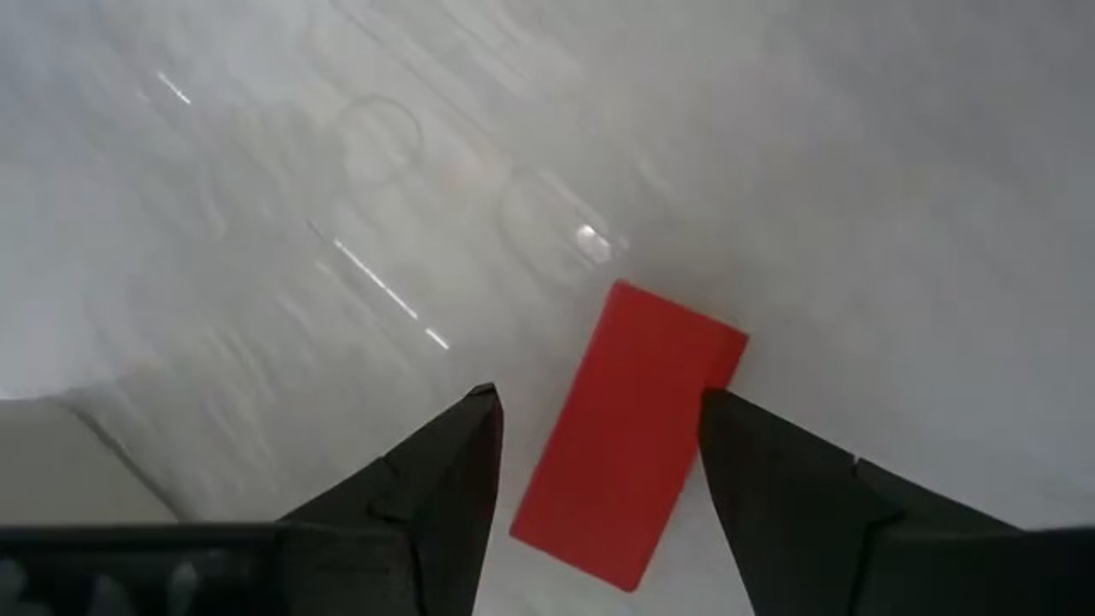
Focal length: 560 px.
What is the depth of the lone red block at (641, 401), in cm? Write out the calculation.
Real size ≈ 5.9 cm
Edges: (572, 564), (682, 306)
Apparent size = √((682 - 572)² + (564 - 306)²) = 280 px
Distance = focal length × real size / apparent size = 560 × 5.9 / 280 = 11.8 cm
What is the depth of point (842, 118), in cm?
12.2
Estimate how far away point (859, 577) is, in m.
0.059
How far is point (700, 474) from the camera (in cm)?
12.9
